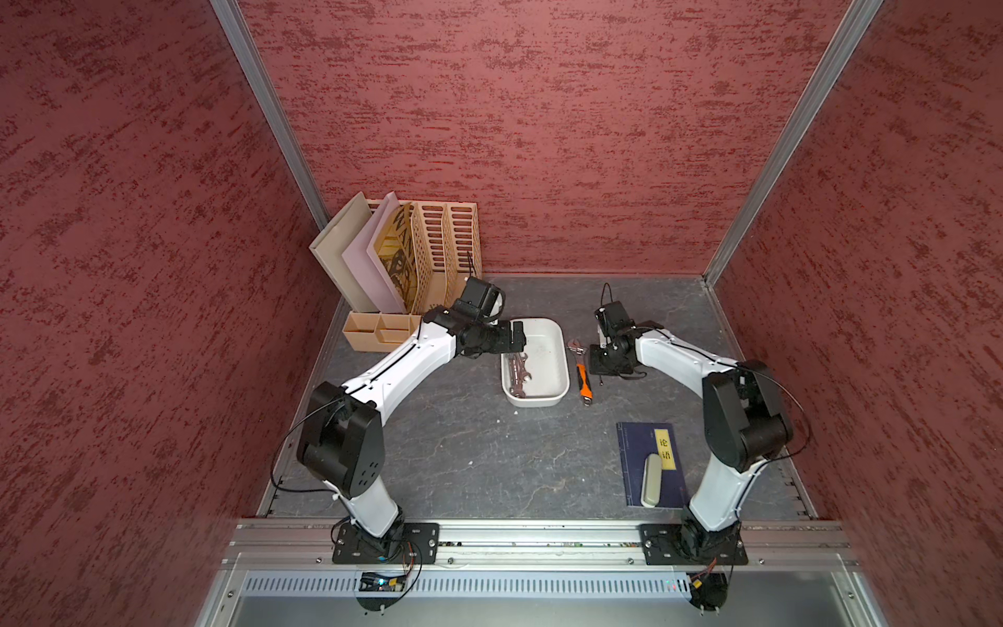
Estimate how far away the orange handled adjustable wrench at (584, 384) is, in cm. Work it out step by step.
True span ≈ 10.7 cm
Opposite edges: (580, 364), (588, 403)
Span in the image = sqrt((588 - 580)^2 + (403 - 364)^2) = 40 px
Focal length ≈ 380 px
Depth = focal length * true span / span in the image = 380 * 10.7 / 40 = 101.6 cm
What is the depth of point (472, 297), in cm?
68.2
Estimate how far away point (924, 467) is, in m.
0.620
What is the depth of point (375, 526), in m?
0.611
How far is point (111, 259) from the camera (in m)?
0.525
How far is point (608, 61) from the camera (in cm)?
78.6
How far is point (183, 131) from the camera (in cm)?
63.8
